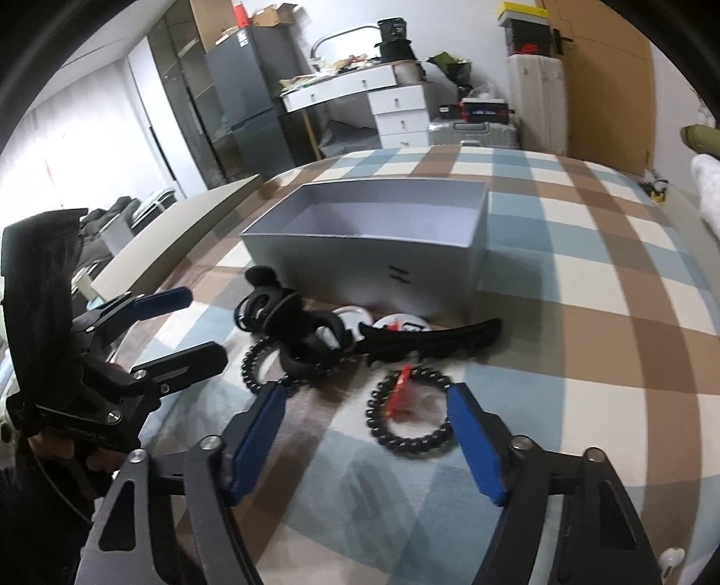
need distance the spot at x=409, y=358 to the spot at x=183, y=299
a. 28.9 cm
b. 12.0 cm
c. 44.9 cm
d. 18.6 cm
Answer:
d. 18.6 cm
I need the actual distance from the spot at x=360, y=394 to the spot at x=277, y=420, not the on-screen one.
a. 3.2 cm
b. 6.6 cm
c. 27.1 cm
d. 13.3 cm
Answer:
b. 6.6 cm
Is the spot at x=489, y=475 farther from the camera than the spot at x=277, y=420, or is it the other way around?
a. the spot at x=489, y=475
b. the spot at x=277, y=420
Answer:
b. the spot at x=277, y=420
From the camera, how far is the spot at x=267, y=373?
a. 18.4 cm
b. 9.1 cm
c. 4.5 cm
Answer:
a. 18.4 cm
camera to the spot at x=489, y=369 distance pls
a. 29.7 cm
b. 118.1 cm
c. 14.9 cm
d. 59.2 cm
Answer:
c. 14.9 cm
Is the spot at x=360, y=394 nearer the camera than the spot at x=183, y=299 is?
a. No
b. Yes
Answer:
b. Yes
